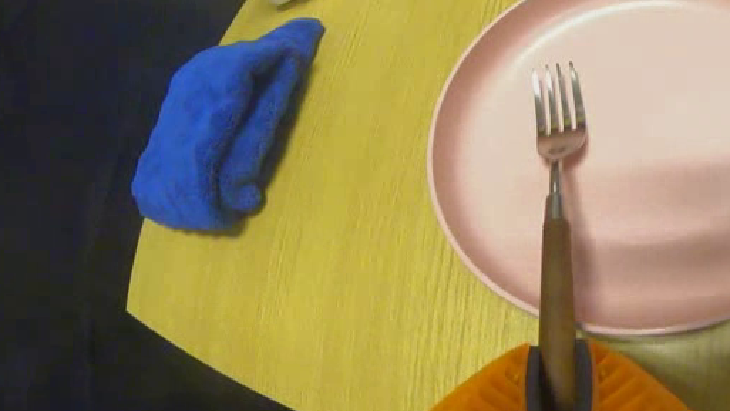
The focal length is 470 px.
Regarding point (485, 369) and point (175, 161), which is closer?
point (485, 369)

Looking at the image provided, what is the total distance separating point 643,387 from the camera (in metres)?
0.097

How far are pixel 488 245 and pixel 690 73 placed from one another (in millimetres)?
133

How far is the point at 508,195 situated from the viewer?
0.682ft

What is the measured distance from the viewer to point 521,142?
0.700 ft

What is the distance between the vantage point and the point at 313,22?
1.190 ft

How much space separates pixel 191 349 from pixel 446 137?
10.76 inches

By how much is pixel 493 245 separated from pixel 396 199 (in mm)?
75

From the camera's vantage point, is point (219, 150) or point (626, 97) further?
point (219, 150)

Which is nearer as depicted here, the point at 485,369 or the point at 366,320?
the point at 485,369

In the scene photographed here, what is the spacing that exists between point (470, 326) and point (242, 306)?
0.170 m

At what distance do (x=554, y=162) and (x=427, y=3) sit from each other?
8.07 inches

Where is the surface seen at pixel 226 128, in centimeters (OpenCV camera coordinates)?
(-9.2, -5.2, 29.0)

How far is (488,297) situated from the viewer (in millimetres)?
202

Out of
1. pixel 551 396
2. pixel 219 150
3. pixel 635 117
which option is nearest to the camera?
pixel 551 396

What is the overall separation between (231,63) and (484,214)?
8.29 inches

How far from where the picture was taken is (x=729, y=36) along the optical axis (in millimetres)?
155

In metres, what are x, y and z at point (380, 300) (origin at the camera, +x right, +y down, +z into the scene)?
(0.006, 0.056, 0.239)

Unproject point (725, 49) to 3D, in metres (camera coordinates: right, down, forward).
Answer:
(0.161, -0.085, 0.156)

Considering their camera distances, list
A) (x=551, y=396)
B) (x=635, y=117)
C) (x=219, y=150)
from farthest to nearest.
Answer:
(x=219, y=150) > (x=635, y=117) > (x=551, y=396)

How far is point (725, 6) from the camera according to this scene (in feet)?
0.504

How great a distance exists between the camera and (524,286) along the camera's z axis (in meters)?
0.178

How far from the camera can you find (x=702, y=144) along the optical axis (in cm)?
15.6
